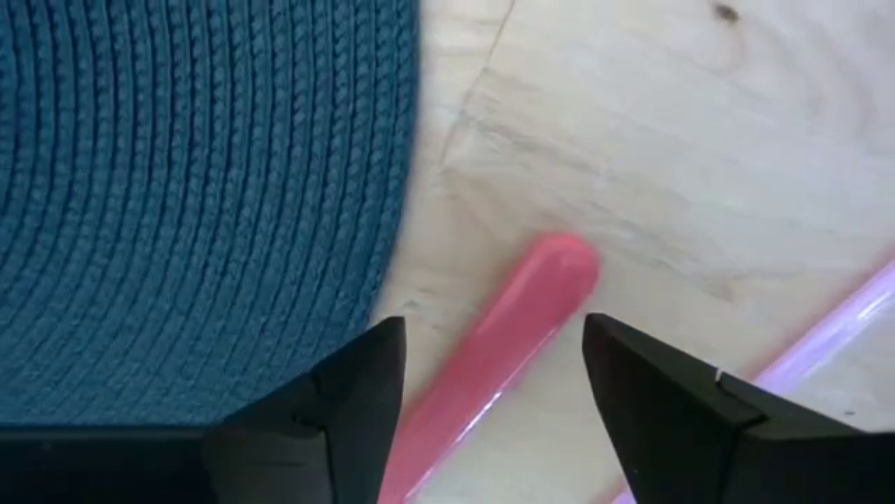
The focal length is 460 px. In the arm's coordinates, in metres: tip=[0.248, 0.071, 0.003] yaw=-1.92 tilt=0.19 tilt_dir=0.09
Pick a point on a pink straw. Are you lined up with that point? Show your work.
Pink straw: at (841, 326)
Where the gripper would land: (492, 315)
Gap right in the image: about 0.089 m
Gap up in the image: about -0.001 m
Image right, in the arm's axes = (cos(yaw), sin(yaw)) = (cos(-1.92), sin(-1.92)) = (-0.342, -0.940)
Image up, in the arm's axes = (-sin(yaw), cos(yaw)) = (0.940, -0.342)
Move = gap right * image right + gap up * image up = 0.089 * (-0.342, -0.940) + (-0.001) * (0.940, -0.342) = (-0.031, -0.083) m
Goal = tip + move = (0.248, 0.071) + (-0.031, -0.083) = (0.217, -0.012) m
Distance to move = sqrt((-0.031)^2 + (-0.083)^2) = 0.089 m
Lined up (within 0.02 m)? 0.089 >= 0.02, so no
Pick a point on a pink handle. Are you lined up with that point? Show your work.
Pink handle: at (548, 287)
Where the gripper would land: (492, 315)
Gap right in the image: about 0.015 m
Gap up in the image: about 0.008 m
Image right, in the arm's axes = (cos(yaw), sin(yaw)) = (cos(-1.92), sin(-1.92)) = (-0.342, -0.940)
Image up, in the arm's axes = (-sin(yaw), cos(yaw)) = (0.940, -0.342)
Move = gap right * image right + gap up * image up = 0.015 * (-0.342, -0.940) + 0.008 * (0.940, -0.342) = (0.002, -0.017) m
Goal = tip + move = (0.248, 0.071) + (0.002, -0.017) = (0.250, 0.054) m
Distance to move = sqrt(0.002^2 + (-0.017)^2) = 0.017 m
Lined up (within 0.02 m)? 0.017 < 0.02, so yes
